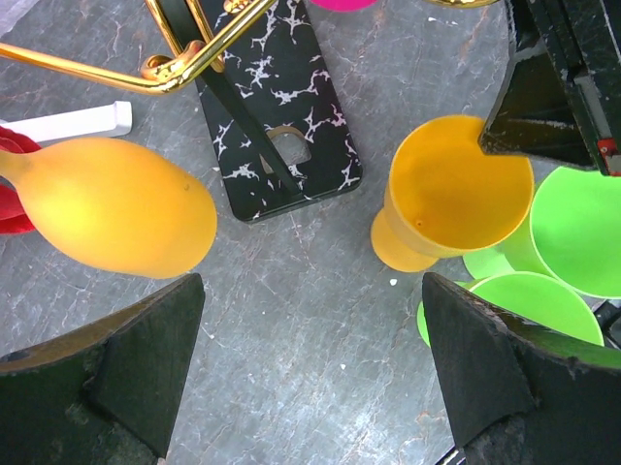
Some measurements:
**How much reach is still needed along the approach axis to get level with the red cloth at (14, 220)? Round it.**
Roughly 14 cm.

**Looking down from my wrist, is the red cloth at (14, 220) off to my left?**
yes

